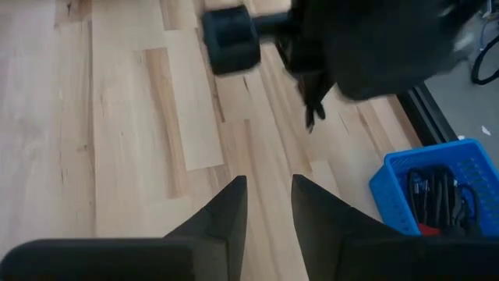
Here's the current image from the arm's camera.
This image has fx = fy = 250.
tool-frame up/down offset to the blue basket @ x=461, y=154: Down: 52mm.
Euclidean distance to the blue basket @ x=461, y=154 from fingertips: 270mm.
